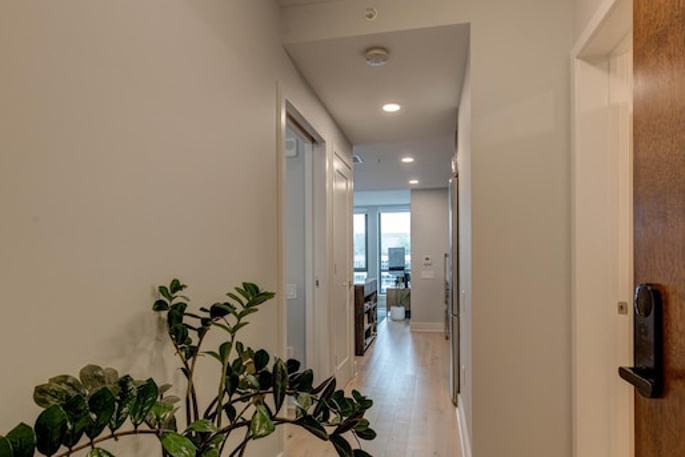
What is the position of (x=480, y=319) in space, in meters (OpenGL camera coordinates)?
(0.71, -0.47, -1.92)

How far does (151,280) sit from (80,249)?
26 cm

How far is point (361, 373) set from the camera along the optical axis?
3.99 meters

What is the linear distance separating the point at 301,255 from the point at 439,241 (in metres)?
3.77

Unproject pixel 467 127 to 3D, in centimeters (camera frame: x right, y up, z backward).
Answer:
(75, 60, -225)

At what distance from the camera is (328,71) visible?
8.21 feet

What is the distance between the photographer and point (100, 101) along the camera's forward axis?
3.37ft

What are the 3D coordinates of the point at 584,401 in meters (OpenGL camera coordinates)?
(1.13, -0.81, -1.71)

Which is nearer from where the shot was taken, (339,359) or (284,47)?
(284,47)

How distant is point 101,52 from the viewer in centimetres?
104

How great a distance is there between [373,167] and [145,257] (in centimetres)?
443

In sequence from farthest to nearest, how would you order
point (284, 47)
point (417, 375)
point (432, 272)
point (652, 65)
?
point (432, 272) → point (417, 375) → point (284, 47) → point (652, 65)

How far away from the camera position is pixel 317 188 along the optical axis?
315 cm

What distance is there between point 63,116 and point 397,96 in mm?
2313

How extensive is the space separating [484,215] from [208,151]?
134 cm

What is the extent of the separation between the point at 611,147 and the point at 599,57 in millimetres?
421

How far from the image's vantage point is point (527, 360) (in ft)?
6.09

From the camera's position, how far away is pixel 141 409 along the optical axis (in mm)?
727

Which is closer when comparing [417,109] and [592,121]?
[592,121]

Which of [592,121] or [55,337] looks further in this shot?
[592,121]

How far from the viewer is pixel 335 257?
3.40 meters

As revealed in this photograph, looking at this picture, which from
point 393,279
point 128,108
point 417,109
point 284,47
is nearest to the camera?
point 128,108

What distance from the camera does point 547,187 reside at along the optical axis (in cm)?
185
